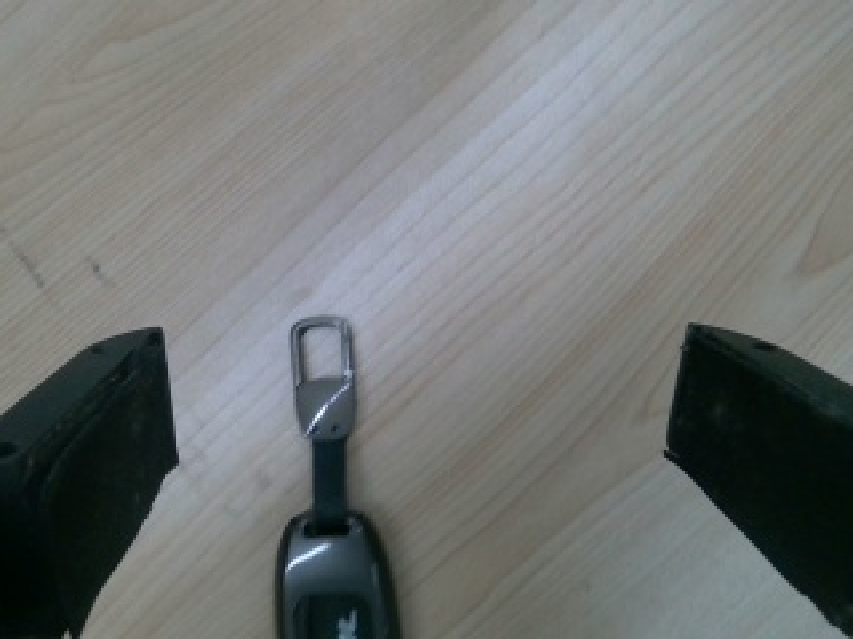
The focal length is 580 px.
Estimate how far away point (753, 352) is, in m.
0.08
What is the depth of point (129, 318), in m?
0.21
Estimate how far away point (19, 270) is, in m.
0.22
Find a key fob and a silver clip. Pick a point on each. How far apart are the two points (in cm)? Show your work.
Key fob: pixel (334, 597), depth ~ 18.5 cm
Silver clip: pixel (326, 392), depth ~ 19.9 cm
Offset in the image plane ~ 6.4 cm
Depth offset = 19.9 - 18.5 = 1.4 cm
Distance = sqrt(offset in the image plane**2 + depth offset**2) = sqrt(6.4**2 + 1.4**2) = 6.6 cm
